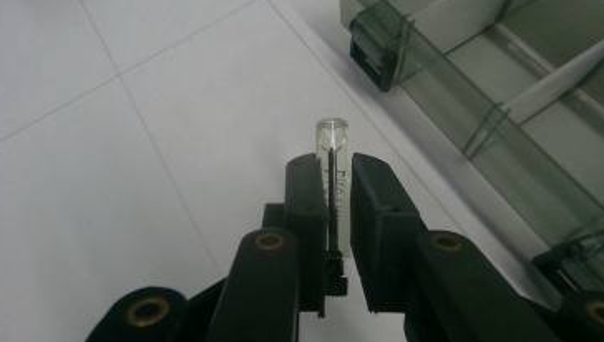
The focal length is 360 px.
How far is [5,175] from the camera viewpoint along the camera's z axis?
177 mm

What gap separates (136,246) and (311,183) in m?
0.106

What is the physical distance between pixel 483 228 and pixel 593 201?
1.79 inches

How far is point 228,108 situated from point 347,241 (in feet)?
0.369

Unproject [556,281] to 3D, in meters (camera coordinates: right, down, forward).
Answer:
(0.092, 0.040, 0.129)

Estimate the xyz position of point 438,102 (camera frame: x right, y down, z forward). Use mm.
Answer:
(55, -28, 145)

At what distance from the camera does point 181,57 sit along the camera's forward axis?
0.193 m

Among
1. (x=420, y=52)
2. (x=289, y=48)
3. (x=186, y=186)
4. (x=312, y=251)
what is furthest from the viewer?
(x=289, y=48)

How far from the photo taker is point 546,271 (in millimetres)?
131

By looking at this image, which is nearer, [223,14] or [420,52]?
[420,52]

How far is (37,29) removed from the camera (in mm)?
213

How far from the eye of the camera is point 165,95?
185mm

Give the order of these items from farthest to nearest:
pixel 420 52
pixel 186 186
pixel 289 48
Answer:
pixel 289 48 > pixel 186 186 > pixel 420 52

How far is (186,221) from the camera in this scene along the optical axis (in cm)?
15.9

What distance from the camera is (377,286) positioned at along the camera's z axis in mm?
74

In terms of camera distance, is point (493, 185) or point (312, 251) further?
point (493, 185)

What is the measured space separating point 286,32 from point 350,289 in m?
0.134

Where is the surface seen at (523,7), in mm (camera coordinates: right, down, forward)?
(102, -75, 164)

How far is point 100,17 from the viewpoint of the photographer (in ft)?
0.692

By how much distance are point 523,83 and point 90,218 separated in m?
0.208

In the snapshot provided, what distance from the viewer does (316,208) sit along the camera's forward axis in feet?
0.252

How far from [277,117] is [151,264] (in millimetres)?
86
